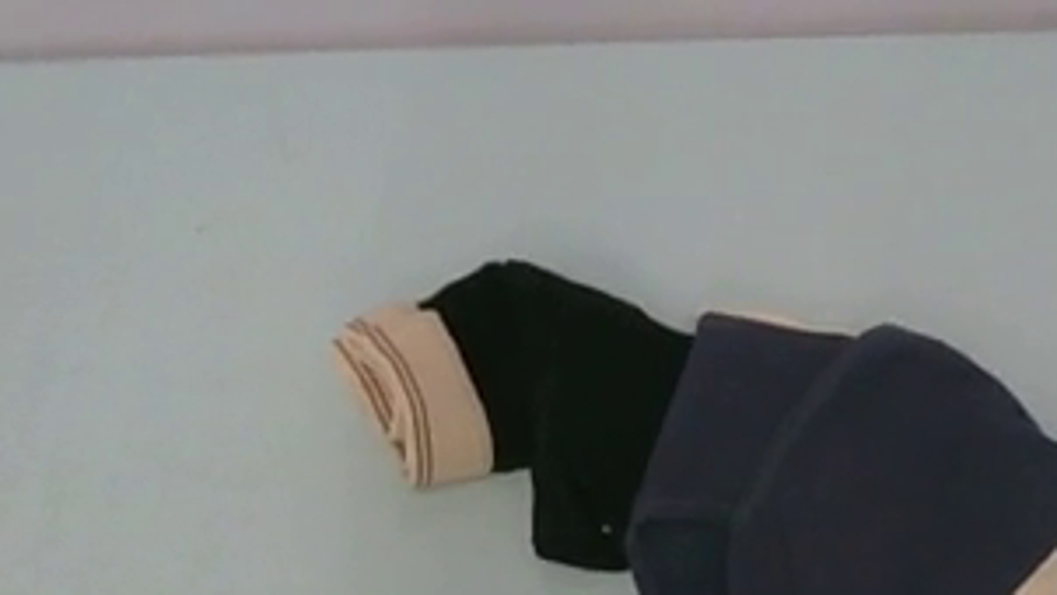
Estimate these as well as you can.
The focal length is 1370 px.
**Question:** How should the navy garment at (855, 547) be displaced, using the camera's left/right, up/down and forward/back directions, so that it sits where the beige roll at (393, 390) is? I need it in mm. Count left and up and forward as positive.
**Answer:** [+177, +60, +39]

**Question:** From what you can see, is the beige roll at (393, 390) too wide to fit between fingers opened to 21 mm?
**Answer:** yes

